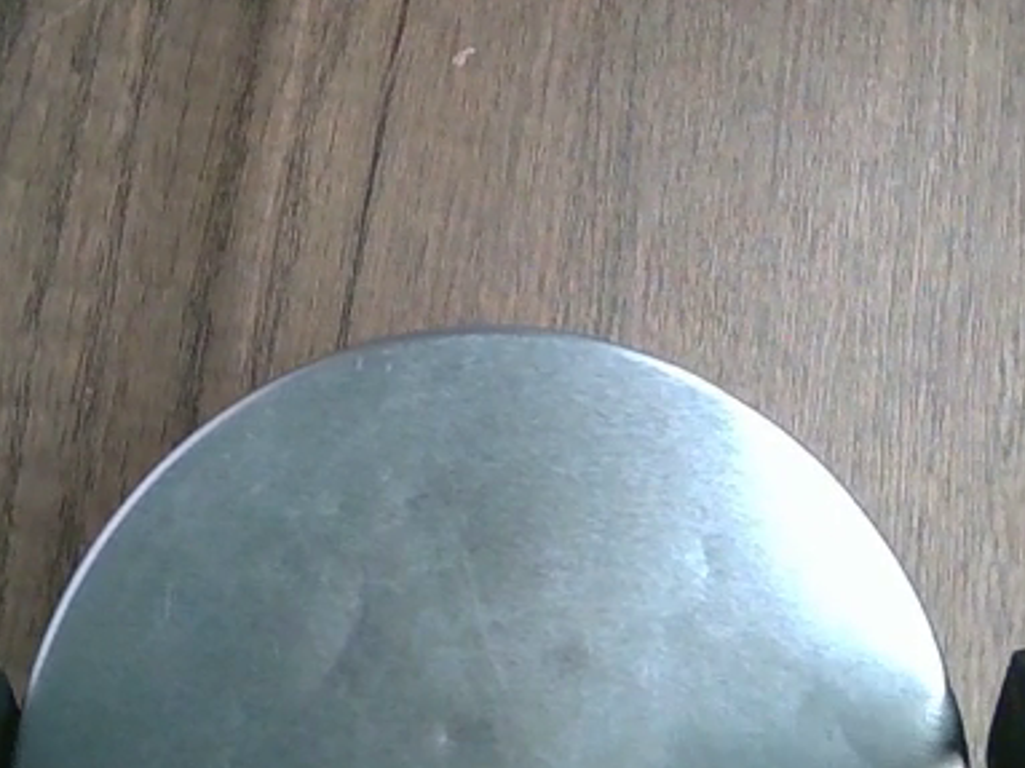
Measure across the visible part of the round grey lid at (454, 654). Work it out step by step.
Physical size: about 7.6 cm
Edges: (41, 654), (938, 654)
Size in pixels = 938 - 41 = 897 px
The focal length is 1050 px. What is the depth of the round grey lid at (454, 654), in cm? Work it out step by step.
Distance from the camera = focal length * physical size / size in pixels = 1050 * 7.6 / 897 = 8.9 cm
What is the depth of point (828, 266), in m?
0.170
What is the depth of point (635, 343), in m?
0.165
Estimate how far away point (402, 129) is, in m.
0.165
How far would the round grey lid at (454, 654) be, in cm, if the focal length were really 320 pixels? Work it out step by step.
Distance from the camera = focal length * physical size / size in pixels = 320 * 7.6 / 897 = 2.7 cm
